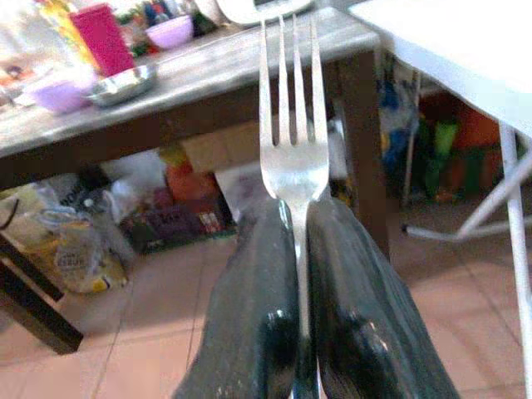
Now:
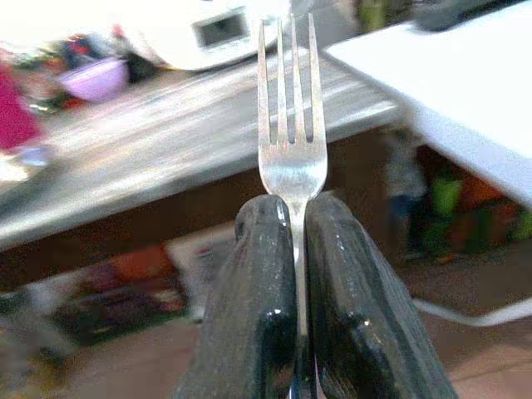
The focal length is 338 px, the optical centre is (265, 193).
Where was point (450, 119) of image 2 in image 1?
[407, 39]
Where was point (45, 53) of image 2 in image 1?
[131, 11]
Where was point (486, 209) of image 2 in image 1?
[480, 153]
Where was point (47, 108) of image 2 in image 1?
[135, 53]
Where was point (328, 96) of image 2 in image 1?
[339, 34]
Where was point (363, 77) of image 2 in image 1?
[368, 24]
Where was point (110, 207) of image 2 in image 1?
[196, 92]
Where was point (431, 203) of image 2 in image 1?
[433, 146]
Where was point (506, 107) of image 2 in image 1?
[439, 31]
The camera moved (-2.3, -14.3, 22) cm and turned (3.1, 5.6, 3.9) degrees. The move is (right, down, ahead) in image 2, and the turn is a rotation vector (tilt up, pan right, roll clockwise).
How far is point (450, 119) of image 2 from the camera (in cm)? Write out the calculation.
Match in image 1: (407, 39)
Lens distortion: small
With the camera's turn undone = (407, 39) rotated by (-3.1, -5.6, -3.9) degrees = (357, 58)
Parallax in x = 357 - 450 = -93 px
Pixels from centre = 357 - 265 = 92 px
Depth = (focal length * move right - pixels from centre * move ahead) / parallax = (338 * (-2.3) - 92 * 22) / (-93) = (-777.4 - 2024) / (-93) = -2801.4 / (-93) = 30.1 cm
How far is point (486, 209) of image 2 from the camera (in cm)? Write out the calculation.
Match in image 1: (480, 153)
Lens distortion: small
With the camera's turn undone = (480, 153) rotated by (-3.1, -5.6, -3.9) degrees = (433, 161)
Parallax in x = 433 - 486 = -53 px
Pixels from centre = 433 - 265 = 168 px
Depth = (focal length * move right - pixels from centre * move ahead) / parallax = (338 * (-2.3) - 168 * 22) / (-53) = (-777.4 - 3696) / (-53) = -4473.4 / (-53) = 84.4 cm
